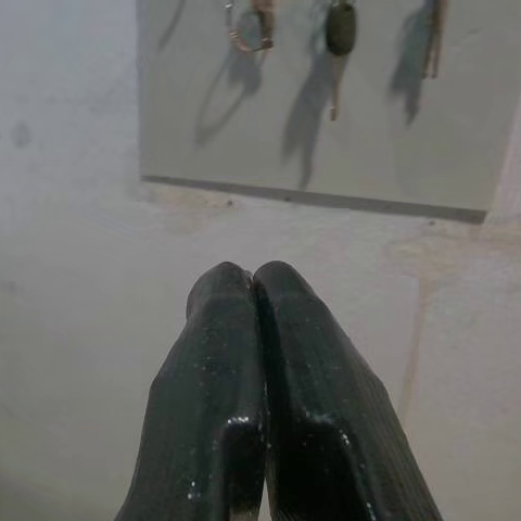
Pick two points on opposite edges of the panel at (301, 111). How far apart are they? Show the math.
Physical span ≈ 29.3 cm
Opposite edges: (139, 111), (515, 111)
Span in pixels = 515 - 139 = 376 px
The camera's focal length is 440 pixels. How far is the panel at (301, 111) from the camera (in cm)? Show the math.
Distance = focal length * physical span / span in pixels = 440 * 29.3 / 376 = 34.3 cm
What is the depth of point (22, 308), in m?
0.56
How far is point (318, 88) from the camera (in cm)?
33.3
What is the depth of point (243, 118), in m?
0.37
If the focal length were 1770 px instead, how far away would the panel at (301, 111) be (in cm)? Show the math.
Distance = focal length * physical span / span in pixels = 1770 * 29.3 / 376 = 137.9 cm
